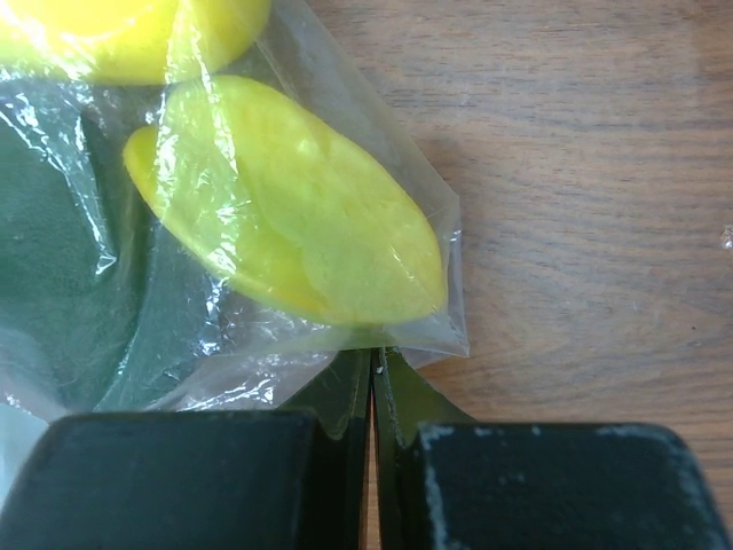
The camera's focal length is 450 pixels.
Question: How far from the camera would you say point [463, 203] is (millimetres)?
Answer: 154 mm.

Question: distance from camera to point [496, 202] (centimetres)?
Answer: 15.2 cm.

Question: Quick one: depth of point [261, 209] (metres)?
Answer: 0.103 m.

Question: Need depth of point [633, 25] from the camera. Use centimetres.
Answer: 13.3 cm.

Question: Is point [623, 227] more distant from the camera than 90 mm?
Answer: Yes.

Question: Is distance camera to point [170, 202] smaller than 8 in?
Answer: Yes.

